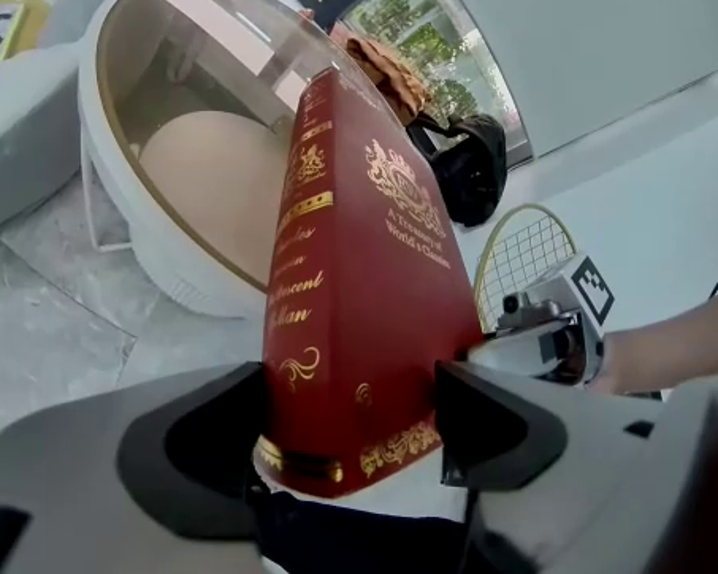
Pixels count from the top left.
(1) How far is it from the point at x=320, y=349 over to the point at x=495, y=198 in metres? Round it. Return JSON.
Solution: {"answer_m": 0.83}
(2) How far is it from the point at x=534, y=154 over to the point at x=319, y=211 in metres? Round it. Return JSON.
Solution: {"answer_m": 1.11}
(3) How far is it from the point at x=561, y=213 over to the point at x=294, y=343 in metres? Round it. Return JSON.
Solution: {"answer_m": 1.06}
(4) Which one's nearer, the point at x=561, y=213 or the point at x=319, y=211? Return JSON.
Solution: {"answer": "point at x=319, y=211"}
(5) Work out how far the point at x=534, y=154 is from the camera's viewpoint. I need it in metres. Round it. Return JSON.
Solution: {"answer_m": 0.76}
(6) So how far away from us is the point at x=294, y=327 in this picture in metres? Round it. Return JSON.
Solution: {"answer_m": 0.08}
(7) The point at x=294, y=343 — depth in metres? Round it. Return JSON.
Solution: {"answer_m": 0.08}
(8) The point at x=320, y=349 is how far from the camera in metres? Round it. Return JSON.
Solution: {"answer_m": 0.07}
